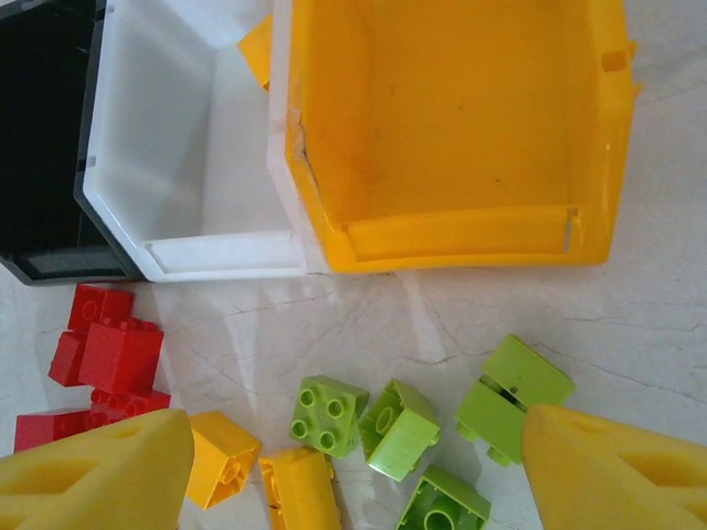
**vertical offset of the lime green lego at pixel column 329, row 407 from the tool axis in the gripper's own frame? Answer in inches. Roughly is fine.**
Down by 3 in

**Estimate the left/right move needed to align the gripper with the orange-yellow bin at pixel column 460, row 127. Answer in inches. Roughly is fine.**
Right by 2 in

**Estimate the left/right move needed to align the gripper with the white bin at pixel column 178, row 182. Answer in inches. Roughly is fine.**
Left by 4 in

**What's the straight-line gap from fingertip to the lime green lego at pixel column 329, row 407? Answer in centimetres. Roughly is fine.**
Approximately 13 cm

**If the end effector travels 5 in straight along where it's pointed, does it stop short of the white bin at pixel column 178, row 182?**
Yes

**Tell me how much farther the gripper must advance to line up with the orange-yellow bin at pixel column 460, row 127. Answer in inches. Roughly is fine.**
Approximately 7 in

